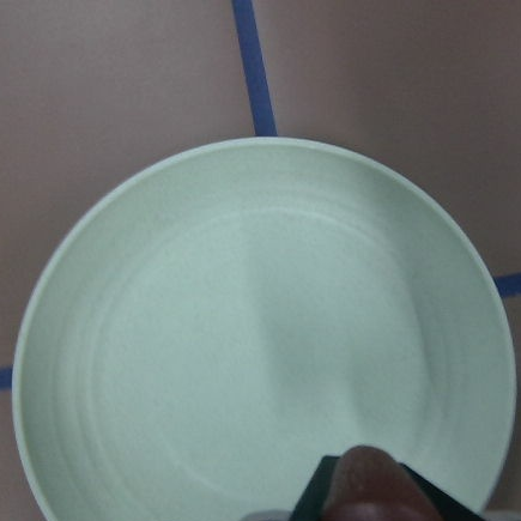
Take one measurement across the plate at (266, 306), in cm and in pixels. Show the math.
True span ≈ 20.0 cm
Opposite edges: (13, 378), (500, 301)
Span in the image = √((500 - 13)² + (378 - 301)²) = 493 px
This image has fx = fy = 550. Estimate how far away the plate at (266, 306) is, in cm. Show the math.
Distance = focal length · true span / span in the image = 550 · 20.0 / 493 = 22.3 cm
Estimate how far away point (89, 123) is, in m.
0.26
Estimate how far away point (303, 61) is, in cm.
26.5
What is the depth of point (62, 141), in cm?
25.6
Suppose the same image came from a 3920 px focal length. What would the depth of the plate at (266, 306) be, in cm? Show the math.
Distance = focal length · true span / span in the image = 3920 · 20.0 / 493 = 159.0 cm
